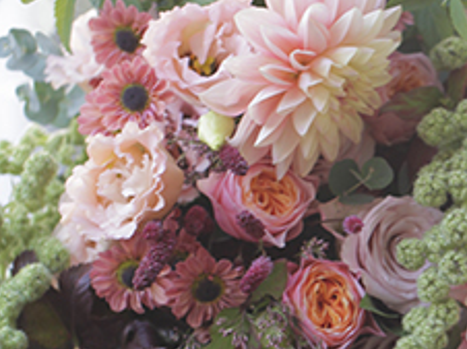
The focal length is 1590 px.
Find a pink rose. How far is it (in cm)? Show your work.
Location: (118, 188)
Endpoints: (67, 246), (162, 129)
Size in pixels = √((162 − 67)² + (246 − 129)²) = 151 px
True size ≈ 7.4 cm
Distance = focal length × true size / size in pixels = 1590 × 7.4 / 151 = 77.9 cm
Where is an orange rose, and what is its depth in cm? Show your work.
Location: (261, 203)
Endpoints: (201, 191), (308, 207)
Size in pixels = √((308 − 201)² + (207 − 191)²) = 108 px
True size ≈ 5.2 cm
Distance = focal length × true size / size in pixels = 1590 × 5.2 / 108 = 76.6 cm
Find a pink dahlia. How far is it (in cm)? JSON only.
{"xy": [306, 62], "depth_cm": 74.3}
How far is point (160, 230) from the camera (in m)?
0.768
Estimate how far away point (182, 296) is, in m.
0.760
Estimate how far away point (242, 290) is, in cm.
76.2
